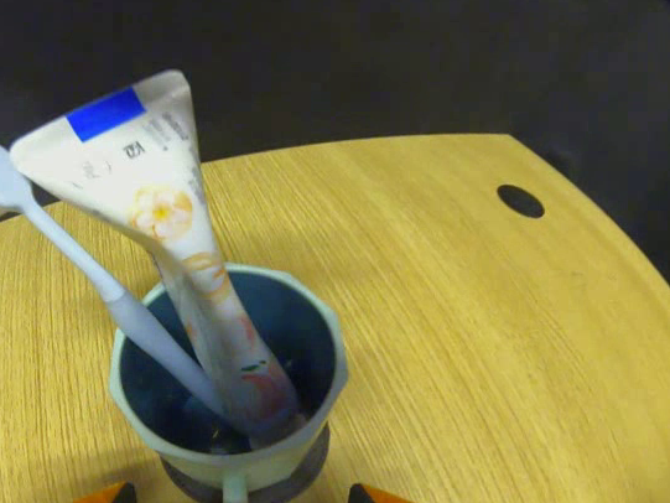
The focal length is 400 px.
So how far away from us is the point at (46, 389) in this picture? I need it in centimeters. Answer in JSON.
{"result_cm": 20.6}
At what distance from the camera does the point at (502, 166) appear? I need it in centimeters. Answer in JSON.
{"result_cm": 48.8}
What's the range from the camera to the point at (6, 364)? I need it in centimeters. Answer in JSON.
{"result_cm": 21.2}
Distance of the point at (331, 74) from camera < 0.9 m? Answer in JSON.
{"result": true}
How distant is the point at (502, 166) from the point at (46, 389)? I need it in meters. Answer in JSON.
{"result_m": 0.564}
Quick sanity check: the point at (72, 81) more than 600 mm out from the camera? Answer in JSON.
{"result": false}
